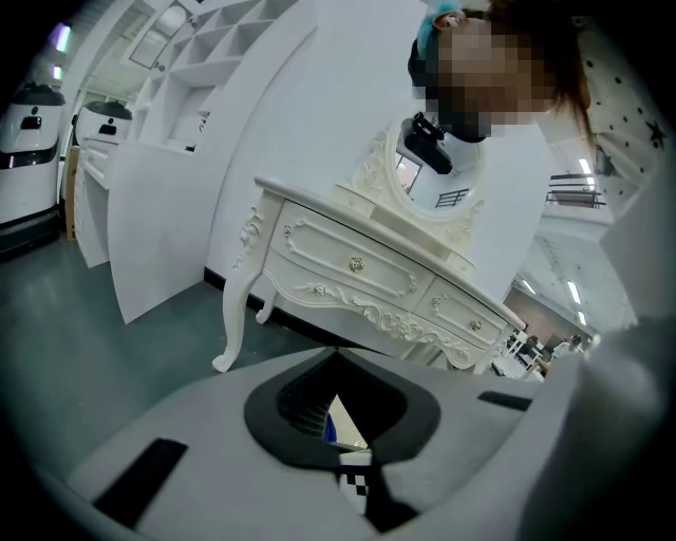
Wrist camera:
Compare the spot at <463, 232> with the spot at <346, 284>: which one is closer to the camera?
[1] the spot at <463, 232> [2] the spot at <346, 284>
[2]
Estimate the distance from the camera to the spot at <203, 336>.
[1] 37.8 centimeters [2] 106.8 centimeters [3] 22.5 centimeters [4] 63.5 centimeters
[4]
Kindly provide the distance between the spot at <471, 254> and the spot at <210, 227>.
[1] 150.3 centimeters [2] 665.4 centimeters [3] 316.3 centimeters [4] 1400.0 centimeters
[1]
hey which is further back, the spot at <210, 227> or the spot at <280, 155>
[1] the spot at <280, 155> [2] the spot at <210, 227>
[2]
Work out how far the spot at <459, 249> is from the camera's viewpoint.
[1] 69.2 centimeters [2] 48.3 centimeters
[1]
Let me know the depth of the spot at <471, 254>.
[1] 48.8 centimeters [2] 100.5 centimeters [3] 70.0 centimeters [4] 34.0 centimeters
[3]
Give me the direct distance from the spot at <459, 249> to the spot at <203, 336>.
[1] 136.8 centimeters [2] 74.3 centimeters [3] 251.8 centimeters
[1]
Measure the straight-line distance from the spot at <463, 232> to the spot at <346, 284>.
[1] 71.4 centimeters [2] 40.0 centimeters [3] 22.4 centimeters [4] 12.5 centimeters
[1]
